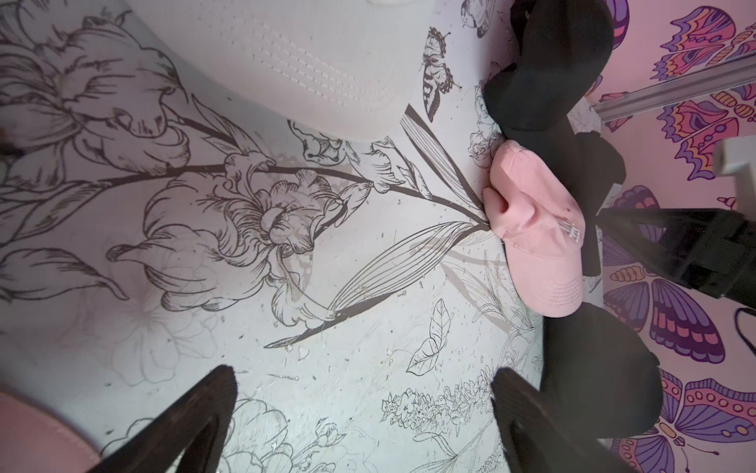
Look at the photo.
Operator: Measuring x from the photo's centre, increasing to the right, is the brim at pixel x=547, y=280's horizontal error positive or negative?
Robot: positive
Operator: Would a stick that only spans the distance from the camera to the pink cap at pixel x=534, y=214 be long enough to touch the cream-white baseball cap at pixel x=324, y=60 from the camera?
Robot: yes
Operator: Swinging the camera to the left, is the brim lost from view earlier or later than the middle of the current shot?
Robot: earlier
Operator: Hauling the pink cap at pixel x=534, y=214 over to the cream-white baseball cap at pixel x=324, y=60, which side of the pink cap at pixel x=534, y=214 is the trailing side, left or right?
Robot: right
